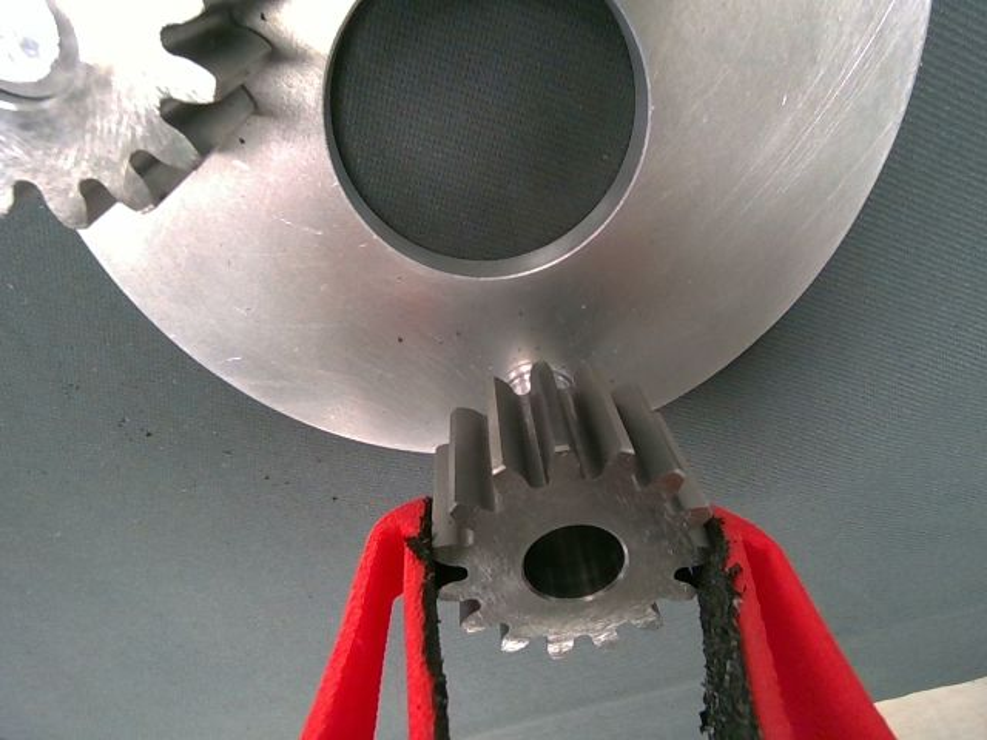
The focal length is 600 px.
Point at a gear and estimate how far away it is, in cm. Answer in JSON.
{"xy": [571, 512], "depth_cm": 8.0}
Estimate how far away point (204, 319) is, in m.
0.106
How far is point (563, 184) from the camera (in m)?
0.105
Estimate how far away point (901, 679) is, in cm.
22.6
